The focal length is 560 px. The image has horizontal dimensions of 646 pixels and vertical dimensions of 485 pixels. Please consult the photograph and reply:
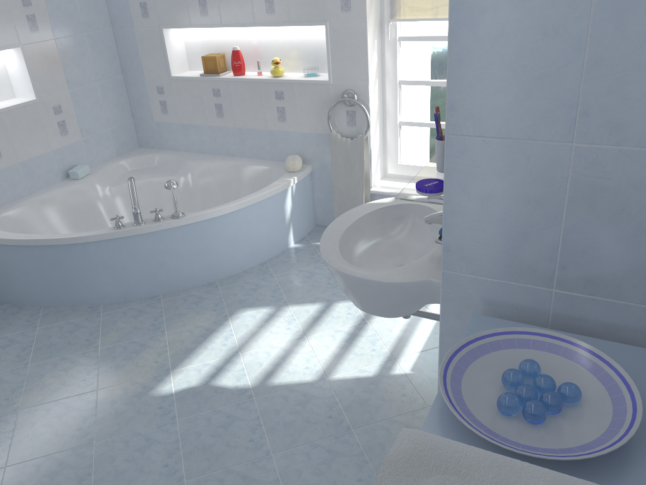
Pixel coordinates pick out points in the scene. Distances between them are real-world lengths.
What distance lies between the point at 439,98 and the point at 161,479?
2535mm

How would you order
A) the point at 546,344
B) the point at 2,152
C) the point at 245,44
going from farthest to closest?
the point at 245,44 → the point at 2,152 → the point at 546,344

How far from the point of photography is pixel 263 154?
3.91 m

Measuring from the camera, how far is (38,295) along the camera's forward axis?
3.21 meters

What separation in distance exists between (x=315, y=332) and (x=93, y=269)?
1300mm

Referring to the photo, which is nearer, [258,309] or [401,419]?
[401,419]

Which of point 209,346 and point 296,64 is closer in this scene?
point 209,346

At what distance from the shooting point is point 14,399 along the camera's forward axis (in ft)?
8.35

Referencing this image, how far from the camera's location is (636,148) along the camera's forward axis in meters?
1.04

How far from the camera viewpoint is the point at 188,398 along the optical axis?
247 cm

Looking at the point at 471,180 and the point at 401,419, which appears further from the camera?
the point at 401,419

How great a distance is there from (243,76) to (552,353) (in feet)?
10.3

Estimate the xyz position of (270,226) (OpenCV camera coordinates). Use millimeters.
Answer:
(-326, -101, 3499)

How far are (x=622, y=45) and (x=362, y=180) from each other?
258 cm

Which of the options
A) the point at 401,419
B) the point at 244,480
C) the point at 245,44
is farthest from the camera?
the point at 245,44

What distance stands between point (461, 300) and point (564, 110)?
503 millimetres

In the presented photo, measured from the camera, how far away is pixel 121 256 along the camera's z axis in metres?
3.10

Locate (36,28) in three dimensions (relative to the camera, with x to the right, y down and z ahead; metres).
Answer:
(-1.80, -1.34, 3.51)

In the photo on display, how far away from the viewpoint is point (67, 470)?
7.08ft

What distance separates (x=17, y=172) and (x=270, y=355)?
6.96 feet

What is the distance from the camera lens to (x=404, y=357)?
2.61 m

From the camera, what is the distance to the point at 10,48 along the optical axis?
3372 millimetres

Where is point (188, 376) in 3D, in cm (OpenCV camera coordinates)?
(-63, 62, 260)
